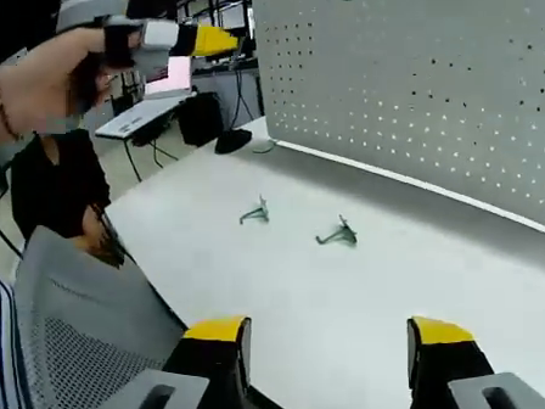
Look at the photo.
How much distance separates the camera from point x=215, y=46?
20.5 centimeters
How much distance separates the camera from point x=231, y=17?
390.0 centimeters
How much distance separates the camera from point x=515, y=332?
14.7 centimeters
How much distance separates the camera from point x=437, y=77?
25.6 centimeters
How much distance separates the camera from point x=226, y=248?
33.6 centimeters
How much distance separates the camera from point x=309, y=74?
40.7 centimeters
